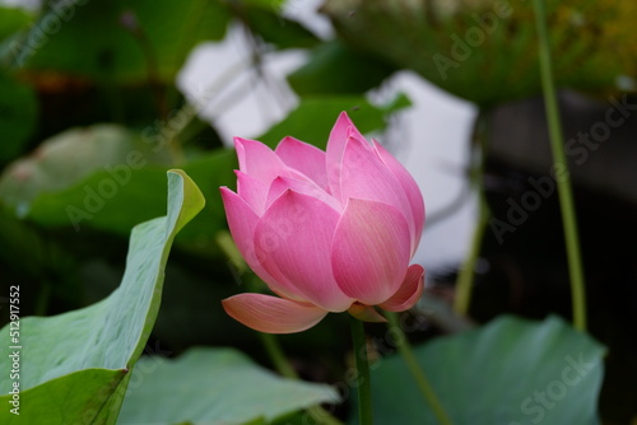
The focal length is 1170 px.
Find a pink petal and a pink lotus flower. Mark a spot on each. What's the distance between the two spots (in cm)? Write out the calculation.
Pink petal: pixel (301, 248), depth ≈ 77.6 cm
Pink lotus flower: pixel (325, 229), depth ≈ 78.1 cm
Offset across the image ≈ 2.0 cm
Depth offset = 78.1 - 77.6 = 0.5 cm
Total distance = √(offset across the image² + depth offset²) = √(2.0² + 0.5²) = 2.1 cm
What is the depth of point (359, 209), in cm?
78.2
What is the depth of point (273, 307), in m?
0.808
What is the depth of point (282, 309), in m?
0.811
